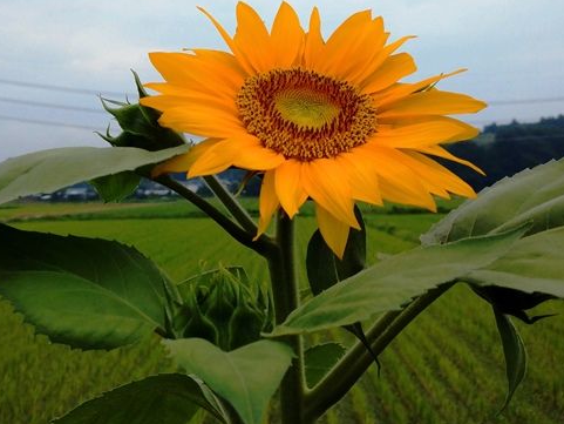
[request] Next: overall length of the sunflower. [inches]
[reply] Roughly 6.1 inches
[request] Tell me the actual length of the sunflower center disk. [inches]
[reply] Roughly 2.6 inches
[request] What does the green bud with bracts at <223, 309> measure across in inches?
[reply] Roughly 1.6 inches
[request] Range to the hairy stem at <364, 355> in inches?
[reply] Roughly 15.0 inches
